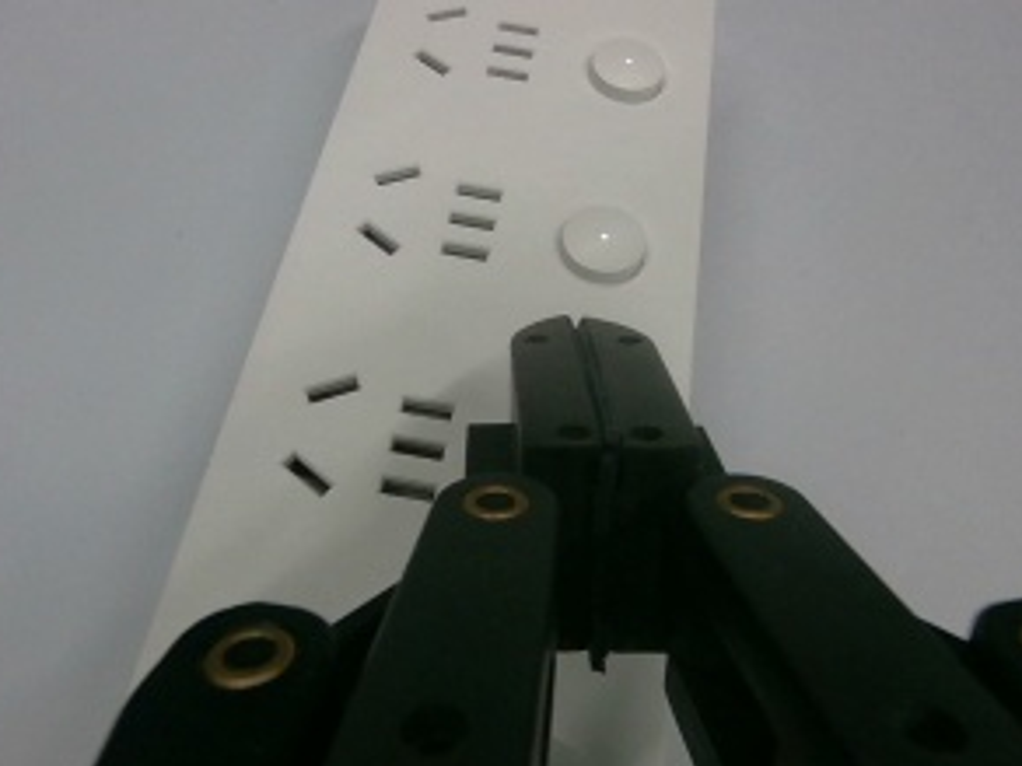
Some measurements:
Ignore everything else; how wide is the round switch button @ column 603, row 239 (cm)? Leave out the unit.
1.4

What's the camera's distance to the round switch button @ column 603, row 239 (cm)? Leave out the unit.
12.8

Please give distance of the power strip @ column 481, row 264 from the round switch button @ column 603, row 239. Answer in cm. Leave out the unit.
2.1

